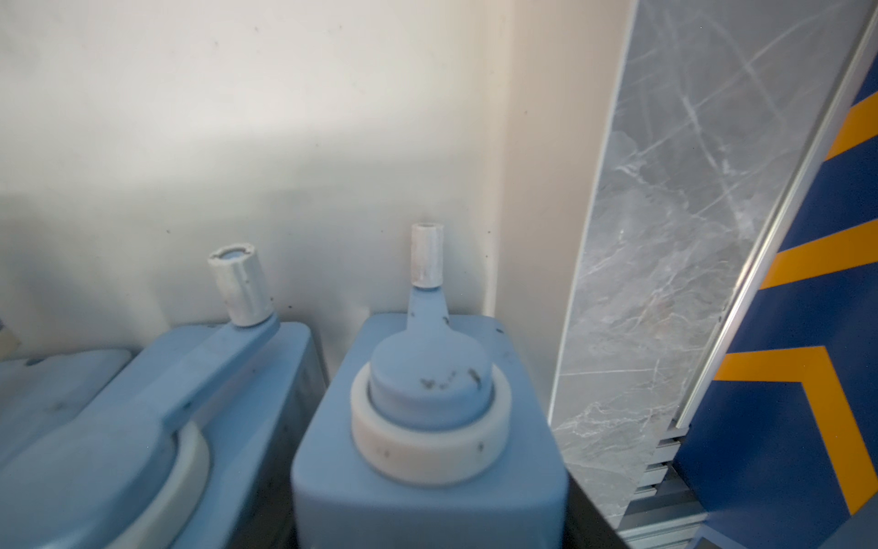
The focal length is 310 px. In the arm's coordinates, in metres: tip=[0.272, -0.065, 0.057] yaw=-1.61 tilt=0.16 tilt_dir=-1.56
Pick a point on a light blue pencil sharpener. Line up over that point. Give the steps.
Light blue pencil sharpener: at (163, 470)
Where the gripper would land: (415, 342)
Offset right in the picture: about -0.054 m
Offset up in the picture: about 0.030 m, ignoring height (the point only appears below the landing spot because of the viewpoint)
Picture right, in the arm's axes = (cos(yaw), sin(yaw)) = (cos(-1.61), sin(-1.61)) = (-0.039, -0.999)
Picture up, in the arm's axes = (-sin(yaw), cos(yaw)) = (0.999, -0.039)
Move = offset right * picture right + offset up * picture up = -0.054 * (-0.039, -0.999) + 0.030 * (0.999, -0.039) = (0.032, 0.053) m
Target = tip + move = (0.272, -0.065) + (0.032, 0.053) = (0.304, -0.012) m
Distance to move = sqrt(0.032^2 + 0.053^2) = 0.062 m
Lined up already (within 0.02 m)? 0.062 >= 0.02, so no
